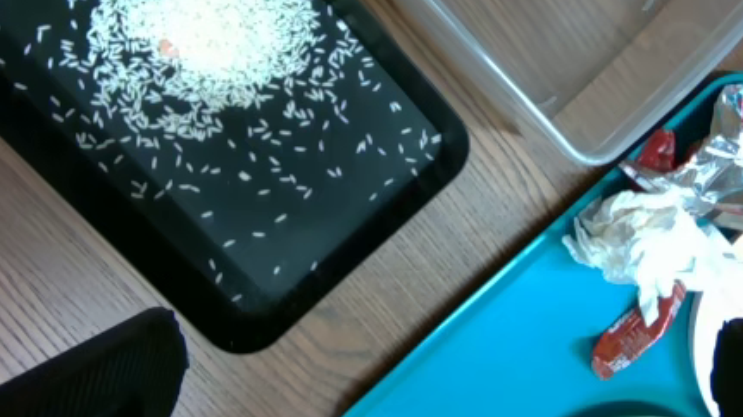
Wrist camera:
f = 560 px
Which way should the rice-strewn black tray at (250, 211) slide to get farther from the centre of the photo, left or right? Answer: left
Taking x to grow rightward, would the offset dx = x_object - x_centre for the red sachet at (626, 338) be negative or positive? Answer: positive
